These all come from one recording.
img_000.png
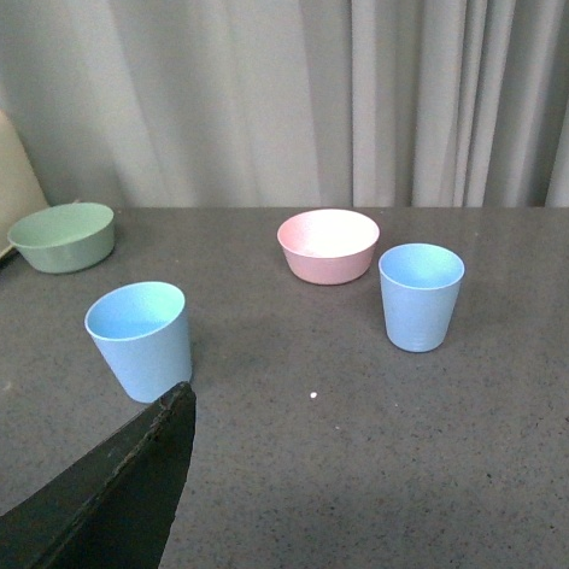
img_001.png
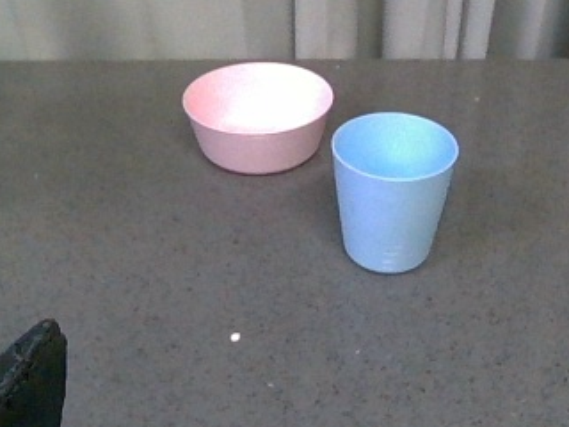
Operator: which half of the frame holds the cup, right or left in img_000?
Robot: Right.
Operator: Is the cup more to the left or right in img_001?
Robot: Right.
